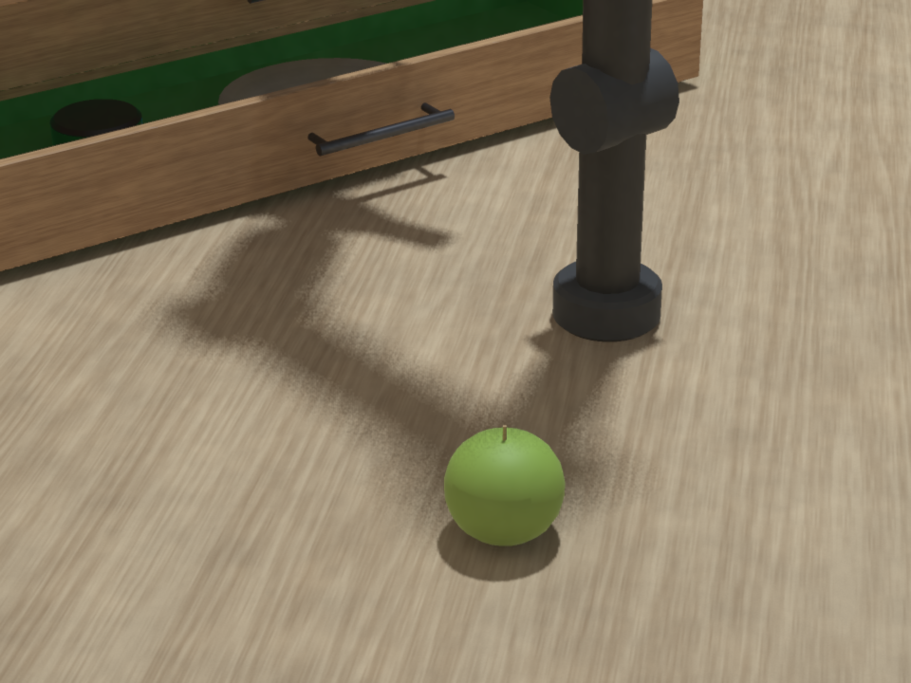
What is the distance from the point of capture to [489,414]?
1.329 m

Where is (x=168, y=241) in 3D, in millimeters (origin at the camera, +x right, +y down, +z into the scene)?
(-249, -87, 1580)

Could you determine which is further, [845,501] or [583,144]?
[583,144]

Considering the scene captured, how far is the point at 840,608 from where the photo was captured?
1.128 m

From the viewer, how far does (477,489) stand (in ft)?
3.769

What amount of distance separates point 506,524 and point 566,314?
0.309 meters

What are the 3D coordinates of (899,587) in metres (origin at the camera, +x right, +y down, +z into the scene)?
(0.279, 0.155, 1.146)

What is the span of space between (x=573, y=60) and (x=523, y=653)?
0.817 meters

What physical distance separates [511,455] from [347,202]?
547 millimetres

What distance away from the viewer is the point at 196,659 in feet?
3.579

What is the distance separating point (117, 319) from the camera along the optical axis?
145.9 centimetres

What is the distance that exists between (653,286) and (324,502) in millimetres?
346

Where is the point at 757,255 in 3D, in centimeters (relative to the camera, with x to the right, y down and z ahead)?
(25.7, -7.3, 154.6)

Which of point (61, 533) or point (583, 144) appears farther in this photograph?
point (583, 144)

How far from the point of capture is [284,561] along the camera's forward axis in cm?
117.6

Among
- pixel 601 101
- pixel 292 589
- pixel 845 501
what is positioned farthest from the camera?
pixel 601 101

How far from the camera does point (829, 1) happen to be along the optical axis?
210.6 cm

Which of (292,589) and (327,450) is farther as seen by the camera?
(327,450)

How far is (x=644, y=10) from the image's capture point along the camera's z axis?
1.310 metres

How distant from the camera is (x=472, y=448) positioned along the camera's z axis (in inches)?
45.89

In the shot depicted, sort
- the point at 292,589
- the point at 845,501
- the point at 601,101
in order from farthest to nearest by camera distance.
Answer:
the point at 601,101 → the point at 845,501 → the point at 292,589

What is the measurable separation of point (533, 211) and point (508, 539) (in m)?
0.526

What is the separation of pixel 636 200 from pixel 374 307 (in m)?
0.236
